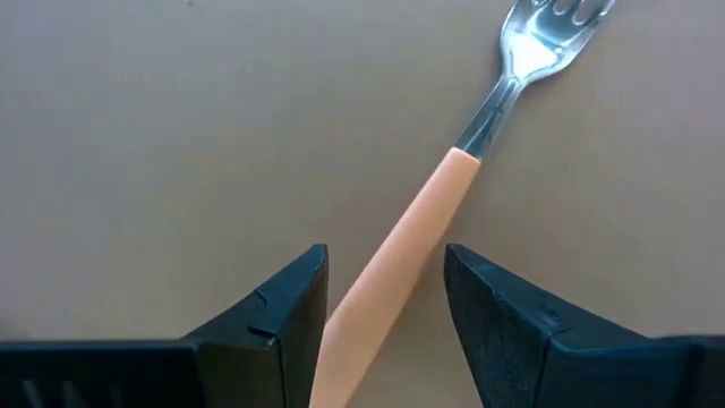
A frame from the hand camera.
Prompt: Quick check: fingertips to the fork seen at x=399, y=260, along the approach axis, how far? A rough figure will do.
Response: Roughly 1 cm

